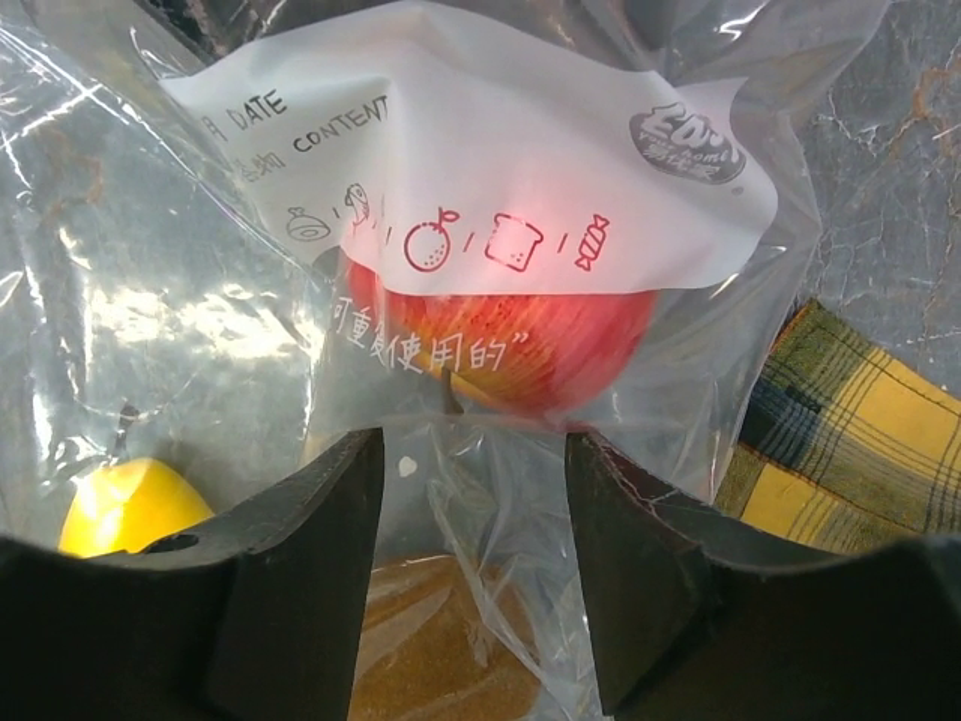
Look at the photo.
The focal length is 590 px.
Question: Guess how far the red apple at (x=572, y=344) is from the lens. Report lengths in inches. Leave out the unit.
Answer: 4.8

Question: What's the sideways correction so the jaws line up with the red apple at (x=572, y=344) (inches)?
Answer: 0.8 right

